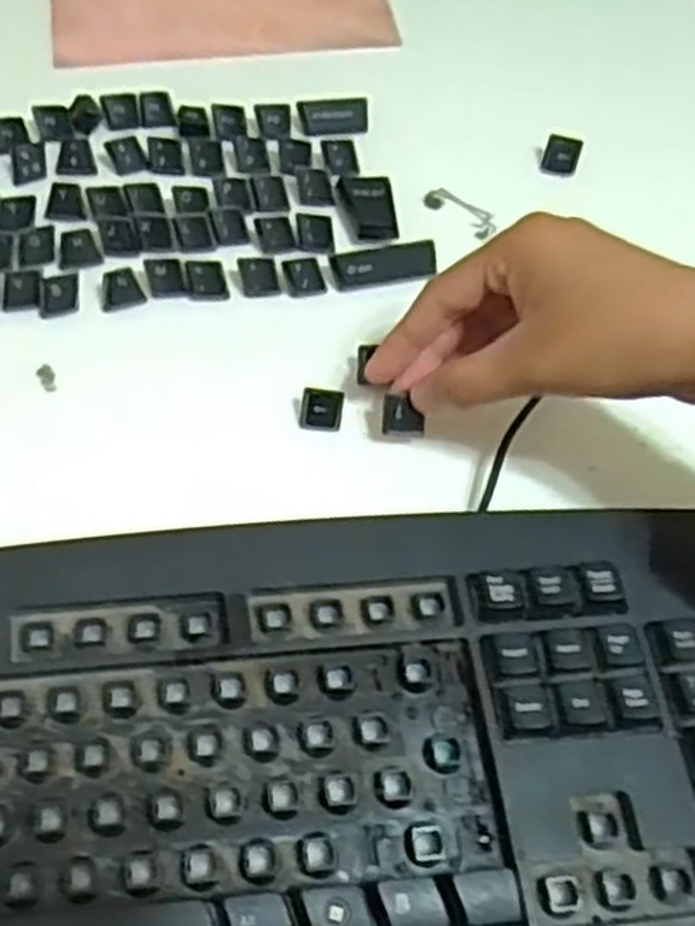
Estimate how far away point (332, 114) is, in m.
0.498
